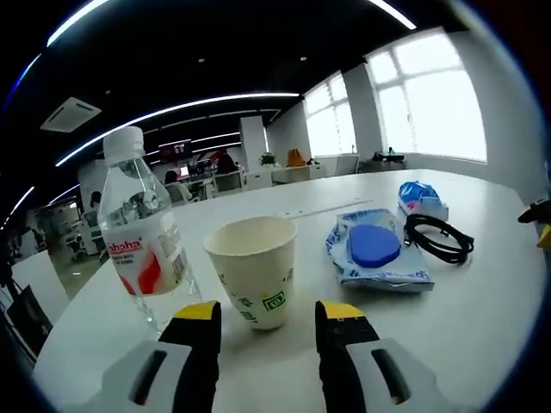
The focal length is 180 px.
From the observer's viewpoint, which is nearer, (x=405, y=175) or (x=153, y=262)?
(x=153, y=262)

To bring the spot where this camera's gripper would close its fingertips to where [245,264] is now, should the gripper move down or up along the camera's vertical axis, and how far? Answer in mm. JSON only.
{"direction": "up", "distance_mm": 21}

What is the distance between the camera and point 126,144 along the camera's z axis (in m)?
0.087

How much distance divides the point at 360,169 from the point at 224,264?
118.08 inches

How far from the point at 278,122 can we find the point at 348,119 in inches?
121.55

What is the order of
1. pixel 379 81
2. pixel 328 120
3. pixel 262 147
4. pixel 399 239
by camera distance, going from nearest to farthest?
pixel 399 239, pixel 379 81, pixel 328 120, pixel 262 147

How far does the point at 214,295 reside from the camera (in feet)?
0.636

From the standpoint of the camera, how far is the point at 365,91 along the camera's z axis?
2.285m

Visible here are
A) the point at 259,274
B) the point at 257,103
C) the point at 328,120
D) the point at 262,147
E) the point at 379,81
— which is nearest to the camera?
the point at 259,274

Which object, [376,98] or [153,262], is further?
[376,98]

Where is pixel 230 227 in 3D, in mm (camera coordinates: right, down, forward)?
(-38, 10, 161)

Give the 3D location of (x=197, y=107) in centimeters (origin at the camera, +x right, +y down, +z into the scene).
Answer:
(-197.4, -287.2, 389.4)

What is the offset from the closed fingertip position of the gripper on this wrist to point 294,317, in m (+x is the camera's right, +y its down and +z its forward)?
(0.023, 0.044, 0.026)

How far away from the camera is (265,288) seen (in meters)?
0.115

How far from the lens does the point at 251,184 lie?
10.671 ft

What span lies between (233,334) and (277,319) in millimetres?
46

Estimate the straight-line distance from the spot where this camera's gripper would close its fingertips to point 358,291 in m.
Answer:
0.107

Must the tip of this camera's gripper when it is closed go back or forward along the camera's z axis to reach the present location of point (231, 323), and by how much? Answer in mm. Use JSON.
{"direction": "forward", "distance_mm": 26}

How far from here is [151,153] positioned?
4.286m

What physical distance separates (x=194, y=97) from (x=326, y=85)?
312.8 cm

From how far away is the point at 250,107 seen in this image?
4595mm

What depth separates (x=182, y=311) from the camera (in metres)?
0.083

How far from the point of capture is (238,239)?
159 mm

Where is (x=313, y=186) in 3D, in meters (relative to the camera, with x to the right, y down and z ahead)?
(0.198, -0.142, 0.837)

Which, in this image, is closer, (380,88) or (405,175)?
(405,175)

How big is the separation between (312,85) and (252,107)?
1.865m

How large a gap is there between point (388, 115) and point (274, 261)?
3.123 m
